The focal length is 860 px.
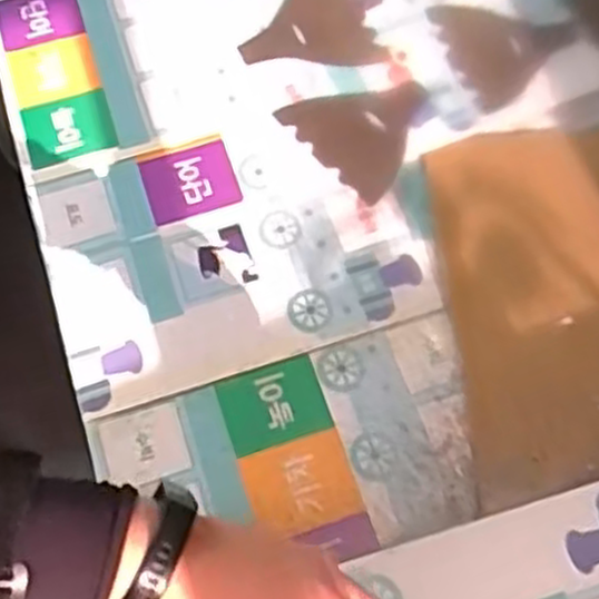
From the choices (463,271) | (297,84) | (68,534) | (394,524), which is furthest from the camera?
(297,84)

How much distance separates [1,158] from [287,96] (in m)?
1.101

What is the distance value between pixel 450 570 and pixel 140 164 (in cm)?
44.8

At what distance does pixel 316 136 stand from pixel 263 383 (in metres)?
0.247

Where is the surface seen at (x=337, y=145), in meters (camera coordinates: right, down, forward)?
(0.036, -0.147, 0.812)

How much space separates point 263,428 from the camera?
71.8 cm

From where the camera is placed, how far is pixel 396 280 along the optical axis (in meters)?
0.770

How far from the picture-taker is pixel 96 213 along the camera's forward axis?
0.790 m

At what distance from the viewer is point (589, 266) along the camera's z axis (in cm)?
76.1

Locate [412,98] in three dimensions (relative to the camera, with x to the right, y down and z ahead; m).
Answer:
(0.111, -0.197, 0.838)

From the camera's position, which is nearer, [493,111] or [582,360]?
[582,360]

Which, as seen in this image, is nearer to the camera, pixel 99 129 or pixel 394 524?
pixel 394 524

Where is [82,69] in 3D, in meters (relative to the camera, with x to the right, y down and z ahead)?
(-0.219, -0.233, 0.850)

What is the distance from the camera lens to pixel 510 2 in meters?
0.892

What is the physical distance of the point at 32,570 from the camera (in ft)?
1.293

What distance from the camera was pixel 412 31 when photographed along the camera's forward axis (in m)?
0.880

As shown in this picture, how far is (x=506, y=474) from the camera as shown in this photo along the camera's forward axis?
69.9cm

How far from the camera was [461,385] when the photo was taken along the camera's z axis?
0.731 metres

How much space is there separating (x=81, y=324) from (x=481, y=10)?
518 millimetres

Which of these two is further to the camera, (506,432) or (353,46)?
(353,46)

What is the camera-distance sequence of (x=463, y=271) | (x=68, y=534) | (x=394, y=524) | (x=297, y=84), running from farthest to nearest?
(x=297, y=84) → (x=463, y=271) → (x=394, y=524) → (x=68, y=534)

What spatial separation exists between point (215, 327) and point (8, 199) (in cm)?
107.3

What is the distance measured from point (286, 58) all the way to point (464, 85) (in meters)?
0.179
